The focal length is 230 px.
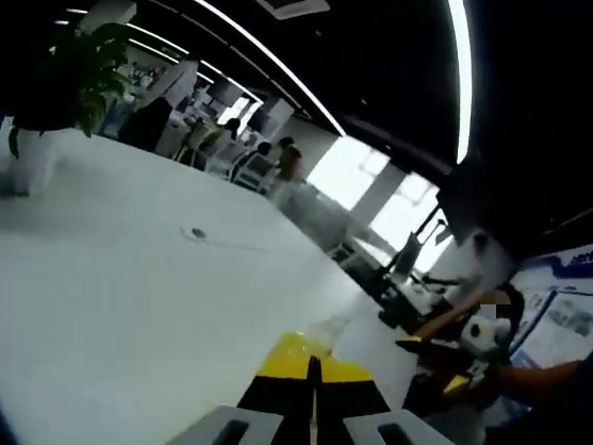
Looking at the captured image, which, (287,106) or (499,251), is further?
(287,106)

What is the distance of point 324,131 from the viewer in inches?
234.02

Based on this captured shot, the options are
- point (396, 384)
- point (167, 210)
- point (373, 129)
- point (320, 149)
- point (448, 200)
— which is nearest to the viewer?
point (396, 384)

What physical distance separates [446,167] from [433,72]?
220.4cm

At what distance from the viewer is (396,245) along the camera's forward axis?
14.887 ft

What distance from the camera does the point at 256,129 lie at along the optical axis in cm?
349.6

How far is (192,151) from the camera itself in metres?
2.706

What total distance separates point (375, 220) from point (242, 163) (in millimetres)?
3243

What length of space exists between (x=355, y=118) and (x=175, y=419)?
5374 millimetres

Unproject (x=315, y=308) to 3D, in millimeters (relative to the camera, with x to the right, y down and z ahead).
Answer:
(47, 216, 541)

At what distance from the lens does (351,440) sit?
35 mm

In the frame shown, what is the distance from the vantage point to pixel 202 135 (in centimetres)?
277.7

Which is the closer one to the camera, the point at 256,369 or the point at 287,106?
the point at 256,369

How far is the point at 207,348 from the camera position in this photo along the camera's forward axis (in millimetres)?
254

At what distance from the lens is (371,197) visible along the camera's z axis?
507.8 centimetres

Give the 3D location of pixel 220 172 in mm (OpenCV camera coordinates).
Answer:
(-996, -665, 2815)

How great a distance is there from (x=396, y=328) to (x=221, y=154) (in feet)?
8.485

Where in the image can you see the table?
(124, 324)
